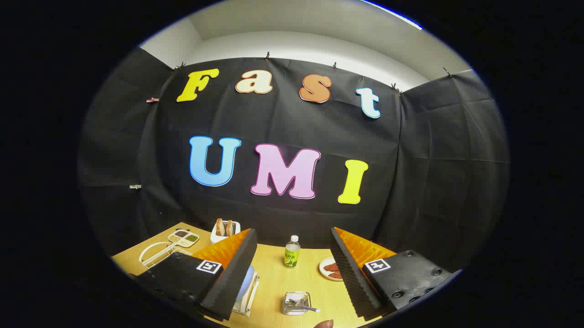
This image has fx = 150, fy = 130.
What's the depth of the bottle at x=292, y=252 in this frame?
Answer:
48 cm
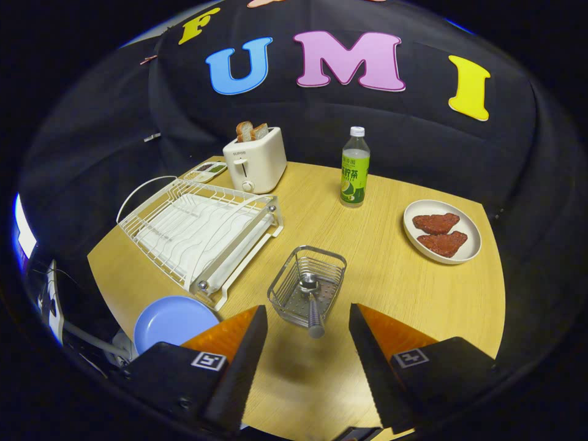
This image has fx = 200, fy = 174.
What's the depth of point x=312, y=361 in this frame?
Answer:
21 cm
